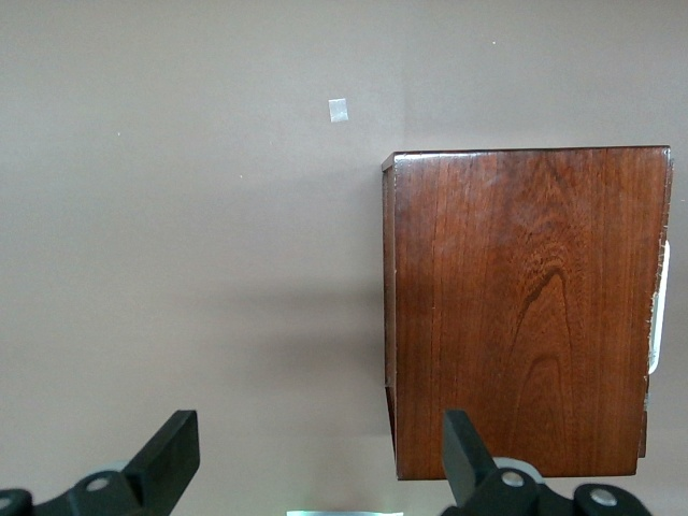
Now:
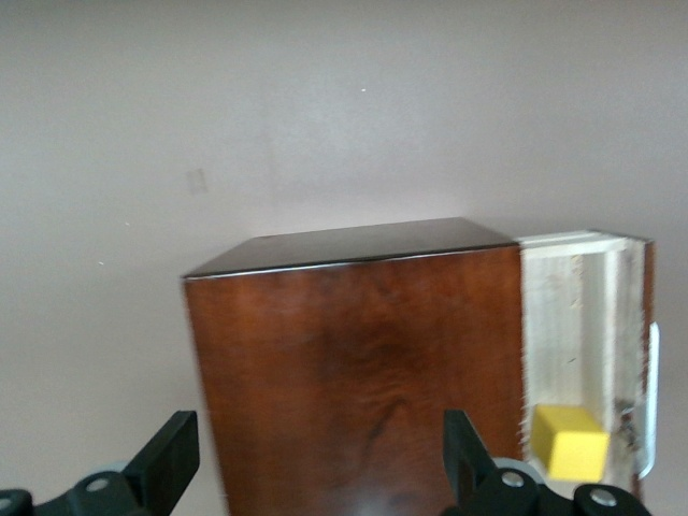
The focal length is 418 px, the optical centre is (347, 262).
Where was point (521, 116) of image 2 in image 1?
[623, 77]
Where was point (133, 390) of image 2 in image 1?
[252, 298]
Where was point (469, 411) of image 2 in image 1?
[610, 283]
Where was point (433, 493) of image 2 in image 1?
[571, 355]
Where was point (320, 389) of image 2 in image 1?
[494, 256]
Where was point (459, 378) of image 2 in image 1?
[606, 254]
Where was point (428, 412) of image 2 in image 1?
[577, 282]
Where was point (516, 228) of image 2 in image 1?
hidden
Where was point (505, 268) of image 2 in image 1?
[654, 164]
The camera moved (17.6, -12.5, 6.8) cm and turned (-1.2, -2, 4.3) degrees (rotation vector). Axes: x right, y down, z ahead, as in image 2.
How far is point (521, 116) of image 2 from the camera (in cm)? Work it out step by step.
Same point in image 1: (623, 77)
Lens distortion: small
Without the rotation = (623, 77) rotated by (1.2, 2, -4.3) degrees = (632, 40)
Disparity in x = 632 - 521 = 111 px
Pixels from centre = 632 - 347 = 285 px
Depth = (focal length × move right - pixels from centre × move ahead) / disparity = (418 × 17.6 - 285 × 6.8) / 111 = (7356.8 - 1938) / 111 = 5418.8 / 111 = 48.8 cm
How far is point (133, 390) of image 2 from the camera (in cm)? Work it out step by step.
Same point in image 1: (252, 298)
Lens distortion: small
Without the rotation = (252, 298) rotated by (1.2, 2, -4.3) degrees = (270, 295)
Disparity in x = 270 - 133 = 137 px
Pixels from centre = 270 - 347 = -77 px
Depth = (focal length × move right - pixels from centre × move ahead) / disparity = (418 × 17.6 - (-77) × 6.8) / 137 = (7356.8 - (-523.6)) / 137 = 7880.4 / 137 = 57.5 cm
